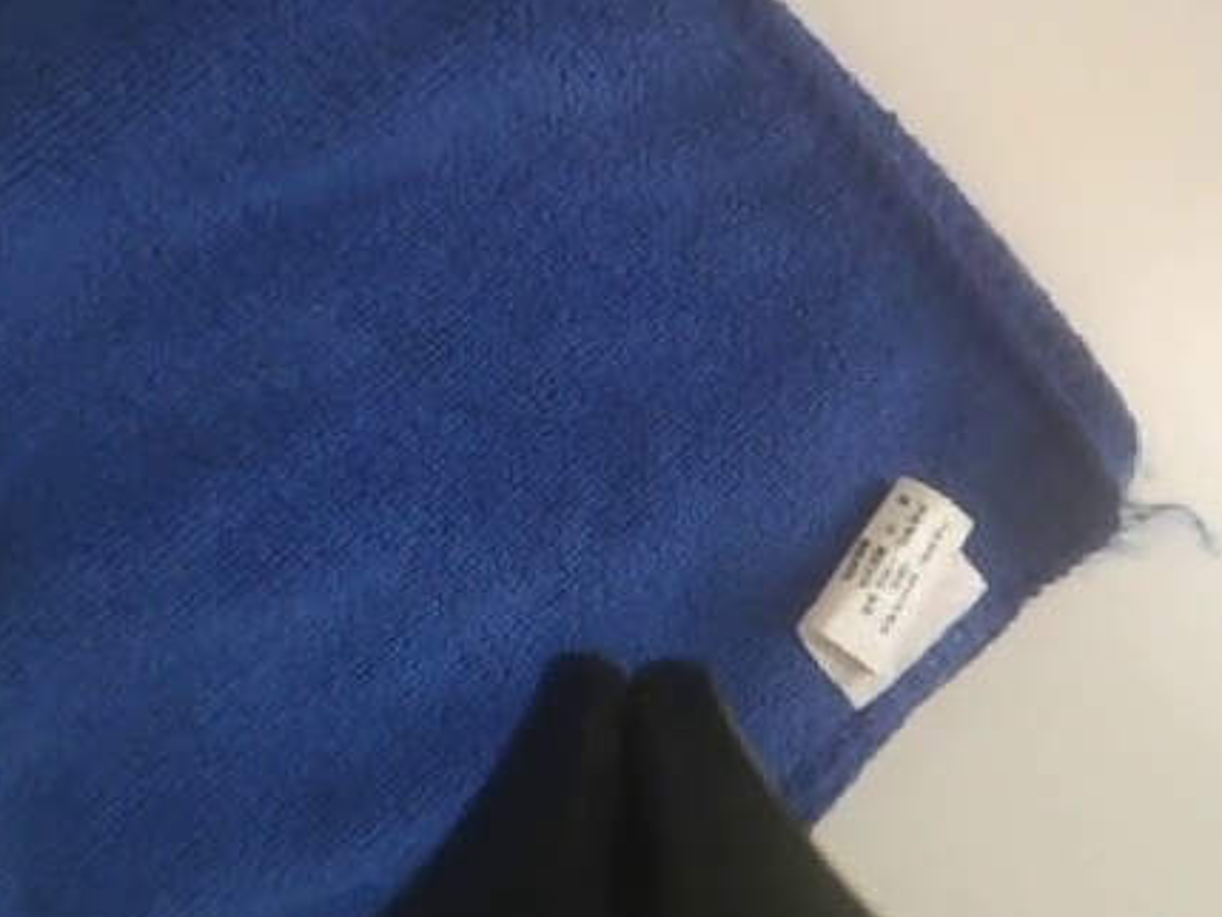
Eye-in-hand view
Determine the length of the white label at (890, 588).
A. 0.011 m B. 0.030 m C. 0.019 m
B
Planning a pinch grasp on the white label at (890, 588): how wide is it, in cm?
1.9 cm.
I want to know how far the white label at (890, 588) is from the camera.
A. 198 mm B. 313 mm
A
